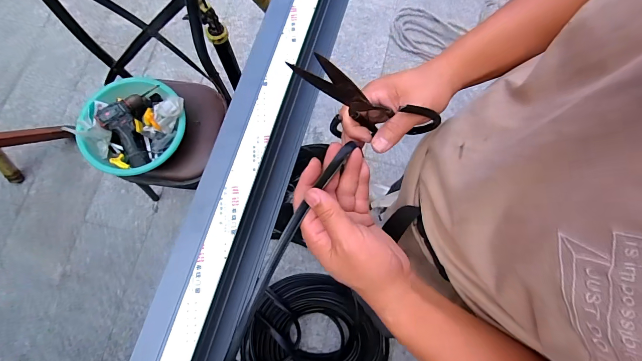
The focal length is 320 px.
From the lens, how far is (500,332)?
307mm

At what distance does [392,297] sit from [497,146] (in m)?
0.171

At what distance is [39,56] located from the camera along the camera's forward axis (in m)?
1.577

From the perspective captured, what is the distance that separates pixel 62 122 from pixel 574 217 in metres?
2.002

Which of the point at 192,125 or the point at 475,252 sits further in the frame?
the point at 192,125

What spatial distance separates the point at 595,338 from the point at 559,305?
0.084 ft

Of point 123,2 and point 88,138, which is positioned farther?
point 123,2

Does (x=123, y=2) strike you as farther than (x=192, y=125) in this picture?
Yes

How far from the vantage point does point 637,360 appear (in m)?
0.166

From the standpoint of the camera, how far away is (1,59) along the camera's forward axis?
1592mm

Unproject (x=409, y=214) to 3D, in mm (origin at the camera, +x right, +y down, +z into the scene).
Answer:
(116, 45, 412)

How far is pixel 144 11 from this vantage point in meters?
1.713

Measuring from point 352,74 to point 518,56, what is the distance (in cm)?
128.2

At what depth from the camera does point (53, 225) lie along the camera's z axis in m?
1.401

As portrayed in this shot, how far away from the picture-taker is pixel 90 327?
1349mm

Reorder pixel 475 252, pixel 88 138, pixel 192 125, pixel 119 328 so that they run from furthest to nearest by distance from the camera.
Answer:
pixel 119 328 > pixel 192 125 > pixel 88 138 > pixel 475 252

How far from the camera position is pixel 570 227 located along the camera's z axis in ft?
0.663

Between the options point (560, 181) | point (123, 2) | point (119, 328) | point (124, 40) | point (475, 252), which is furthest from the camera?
point (123, 2)

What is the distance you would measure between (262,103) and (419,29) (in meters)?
1.608

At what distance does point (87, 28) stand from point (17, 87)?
0.446 metres

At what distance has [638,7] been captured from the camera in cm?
20.5

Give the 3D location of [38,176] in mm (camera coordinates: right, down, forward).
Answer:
(-1298, -17, 1454)

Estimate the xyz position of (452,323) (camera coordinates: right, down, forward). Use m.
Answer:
(0.126, 0.137, 0.303)
